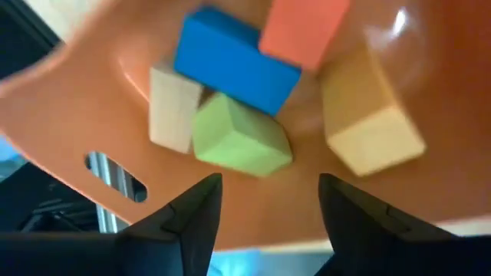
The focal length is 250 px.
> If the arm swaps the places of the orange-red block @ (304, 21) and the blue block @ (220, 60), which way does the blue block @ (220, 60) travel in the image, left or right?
right
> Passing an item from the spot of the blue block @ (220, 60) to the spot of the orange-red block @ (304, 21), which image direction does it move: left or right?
right
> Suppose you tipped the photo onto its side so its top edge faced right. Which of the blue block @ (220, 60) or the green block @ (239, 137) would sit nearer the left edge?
the green block
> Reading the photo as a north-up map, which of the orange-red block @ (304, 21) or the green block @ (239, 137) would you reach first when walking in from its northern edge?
the orange-red block
